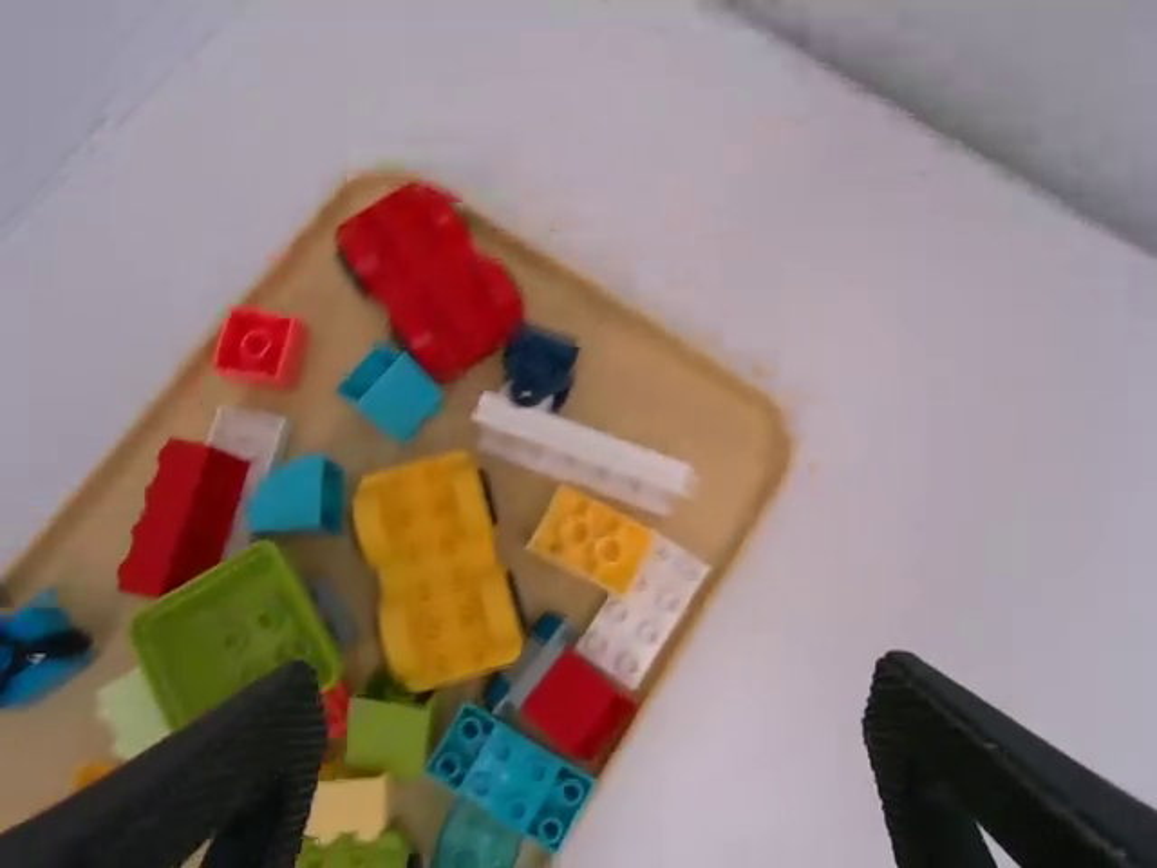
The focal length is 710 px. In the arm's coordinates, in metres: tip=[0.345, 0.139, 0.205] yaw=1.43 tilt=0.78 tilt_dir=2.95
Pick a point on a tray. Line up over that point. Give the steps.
Tray: at (709, 425)
Where the gripper would land: (573, 683)
Error right in the image ≈ 0.068 m
Error up in the image ≈ 0.122 m
Image right, in the arm's axes = (cos(yaw), sin(yaw)) = (cos(1.43), sin(1.43)) = (0.140, 0.990)
Image up, in the arm's axes = (-sin(yaw), cos(yaw)) = (-0.990, 0.140)
Move = error right · image right + error up · image up = 0.068 · (0.140, 0.990) + 0.122 · (-0.990, 0.140) = (-0.111, 0.084) m
Target = tip + move = (0.345, 0.139) + (-0.111, 0.084) = (0.234, 0.223) m
Distance to move = √((-0.111)² + 0.084²) = 0.139 m
Lined up before moving (within 0.02 m)? 0.139 ≥ 0.02, so no
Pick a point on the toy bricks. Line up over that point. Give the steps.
Toy bricks: at (432, 561)
Where the gripper would land: (573, 683)
Error right in the image ≈ -0.062 m
Error up in the image ≈ 0.051 m
Image right, in the arm's axes = (cos(yaw), sin(yaw)) = (cos(1.43), sin(1.43)) = (0.140, 0.990)
Image up, in the arm's axes = (-sin(yaw), cos(yaw)) = (-0.990, 0.140)
Move = error right · image right + error up · image up = -0.062 · (0.140, 0.990) + 0.051 · (-0.990, 0.140) = (-0.059, -0.054) m
Target = tip + move = (0.345, 0.139) + (-0.059, -0.054) = (0.286, 0.085) m
Distance to move = √((-0.059)² + (-0.054)²) = 0.080 m
Lined up before moving (within 0.02 m)? 0.080 ≥ 0.02, so no
